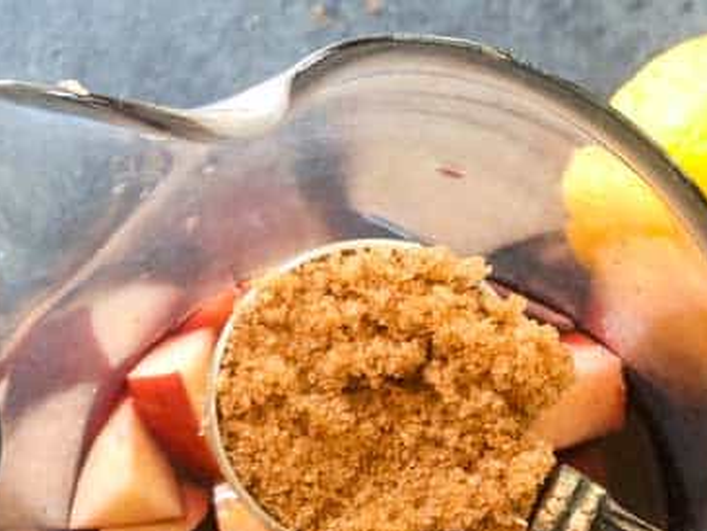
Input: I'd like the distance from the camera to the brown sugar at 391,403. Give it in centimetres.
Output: approximately 35.9 centimetres
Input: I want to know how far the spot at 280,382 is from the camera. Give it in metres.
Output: approximately 0.362 metres
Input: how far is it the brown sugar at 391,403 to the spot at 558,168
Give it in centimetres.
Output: approximately 6.8 centimetres
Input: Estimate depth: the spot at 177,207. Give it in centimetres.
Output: approximately 40.5 centimetres
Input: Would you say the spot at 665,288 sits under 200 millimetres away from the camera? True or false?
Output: false
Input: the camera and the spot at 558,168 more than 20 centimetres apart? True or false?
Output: true
